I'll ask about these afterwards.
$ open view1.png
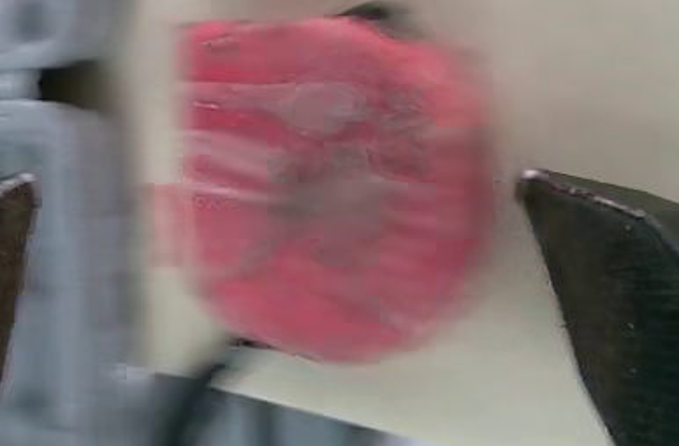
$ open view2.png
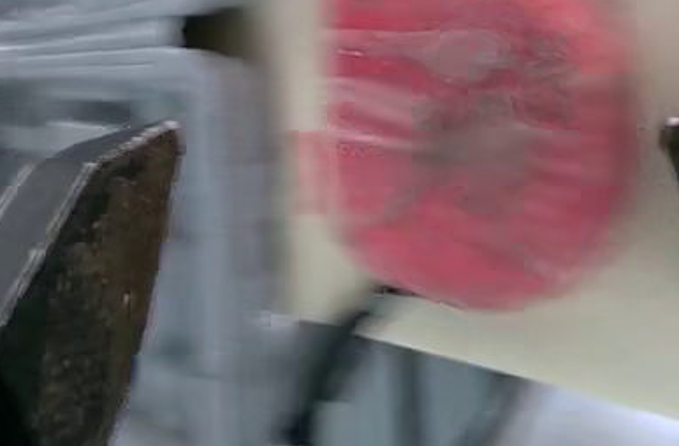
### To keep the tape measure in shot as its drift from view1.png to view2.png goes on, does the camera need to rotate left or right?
Right

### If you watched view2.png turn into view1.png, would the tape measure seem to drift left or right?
Left

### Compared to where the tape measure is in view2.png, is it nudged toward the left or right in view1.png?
Left

